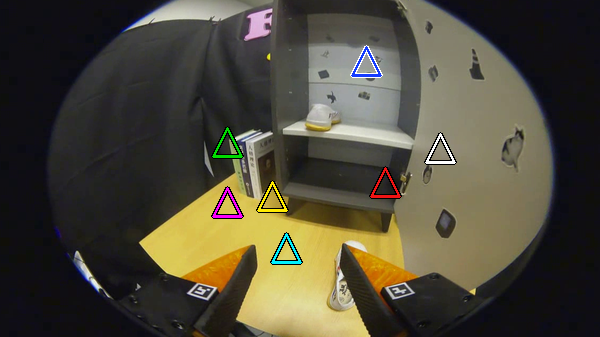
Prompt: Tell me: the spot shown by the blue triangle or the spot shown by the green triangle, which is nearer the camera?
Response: the spot shown by the blue triangle

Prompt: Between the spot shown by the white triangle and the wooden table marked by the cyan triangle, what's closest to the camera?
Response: the spot shown by the white triangle

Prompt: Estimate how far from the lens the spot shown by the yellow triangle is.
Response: 0.664m

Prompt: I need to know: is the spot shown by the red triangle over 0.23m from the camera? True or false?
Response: true

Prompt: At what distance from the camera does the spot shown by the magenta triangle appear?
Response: 0.632m

